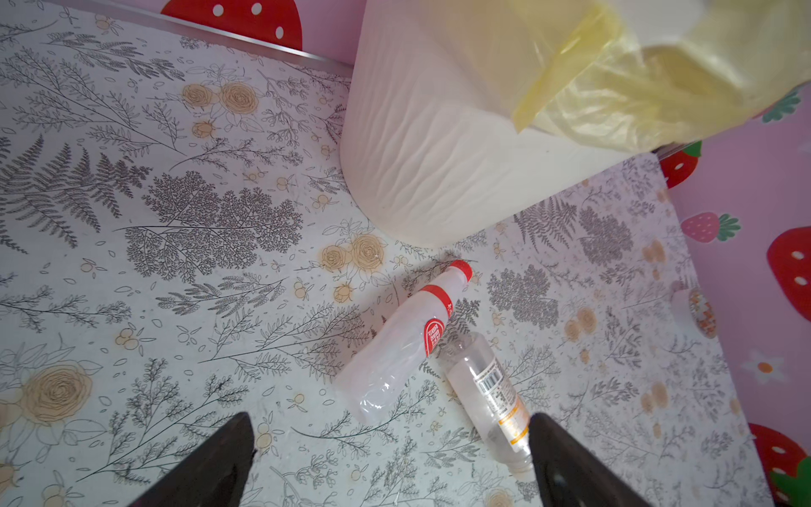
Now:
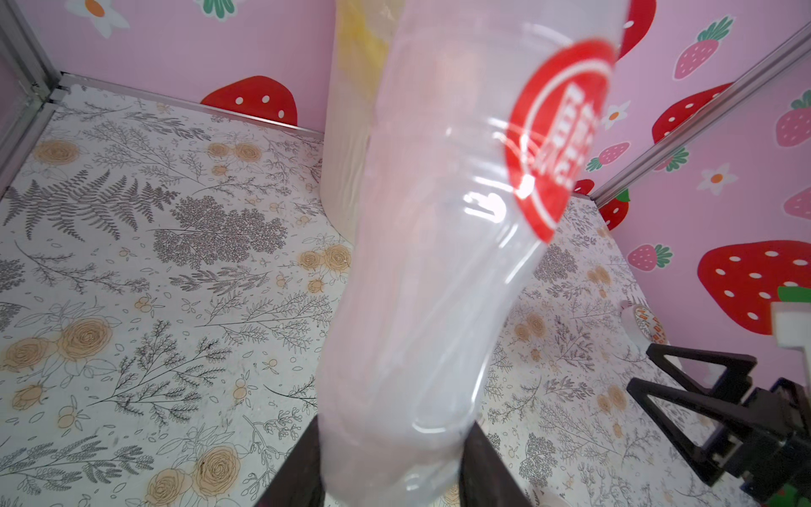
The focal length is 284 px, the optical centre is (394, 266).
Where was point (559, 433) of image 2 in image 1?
[602, 441]
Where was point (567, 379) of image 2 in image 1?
[614, 380]
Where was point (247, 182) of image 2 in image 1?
[243, 146]
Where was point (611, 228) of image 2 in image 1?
[670, 189]
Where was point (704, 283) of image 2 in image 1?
[773, 266]
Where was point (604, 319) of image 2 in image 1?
[655, 305]
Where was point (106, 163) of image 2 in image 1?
[35, 123]
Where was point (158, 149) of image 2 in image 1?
[110, 98]
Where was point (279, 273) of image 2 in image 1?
[297, 279]
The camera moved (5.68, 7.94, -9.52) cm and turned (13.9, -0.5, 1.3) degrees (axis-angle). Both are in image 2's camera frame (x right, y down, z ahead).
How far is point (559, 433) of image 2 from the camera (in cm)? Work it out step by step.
Match in image 1: (602, 441)
Lens distortion: small, but non-square pixels can throw off triangulation
Estimated depth ≈ 42.8 cm
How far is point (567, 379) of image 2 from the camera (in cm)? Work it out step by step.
Match in image 1: (614, 380)
Lens distortion: small
Without the rotation = (614, 380) rotated by (-13.9, 0.5, -1.3) degrees = (653, 466)
Shift in y = 466 - 379 = 87 px
Pixels from centre = 466 - 266 = 200 px
Depth = (focal length × move down - pixels from centre × move ahead) / shift = (284 × 7.94 - 200 × (-9.52)) / 87 = (2254.96 - (-1904)) / 87 = 4158.96 / 87 = 47.8 cm
